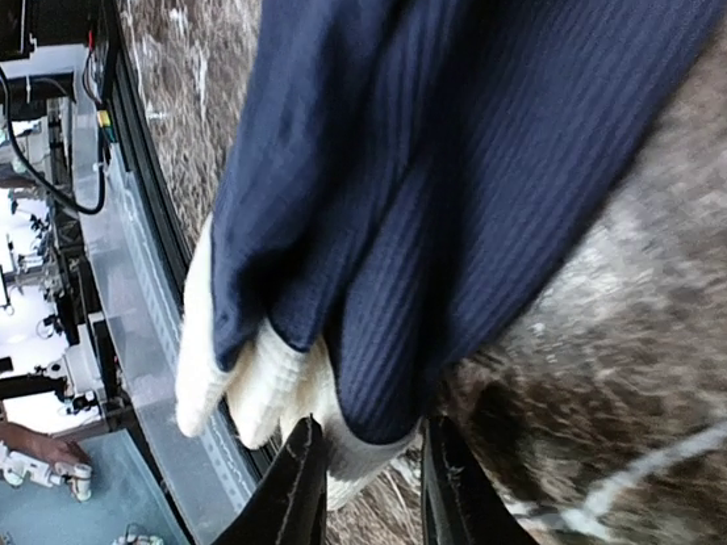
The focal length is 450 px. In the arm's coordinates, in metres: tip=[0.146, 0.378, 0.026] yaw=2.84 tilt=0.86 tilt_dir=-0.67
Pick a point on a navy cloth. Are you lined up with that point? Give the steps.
Navy cloth: at (464, 72)
Going straight down, the gripper lands at: (373, 457)
Offset right in the picture ≈ 0.021 m
Offset up in the picture ≈ 0.080 m
Picture right, in the arm's axes = (cos(yaw), sin(yaw)) = (cos(2.84), sin(2.84)) = (-0.955, 0.297)
Picture up, in the arm's axes = (-sin(yaw), cos(yaw)) = (-0.297, -0.955)
Move = offset right * picture right + offset up * picture up = 0.021 * (-0.955, 0.297) + 0.080 * (-0.297, -0.955) = (-0.044, -0.070) m
Target = tip + move = (0.146, 0.378) + (-0.044, -0.070) = (0.102, 0.308) m
Length of the move = sqrt((-0.044)^2 + (-0.070)^2) = 0.083 m
Lined up (within 0.02 m)? 0.083 >= 0.02, so no
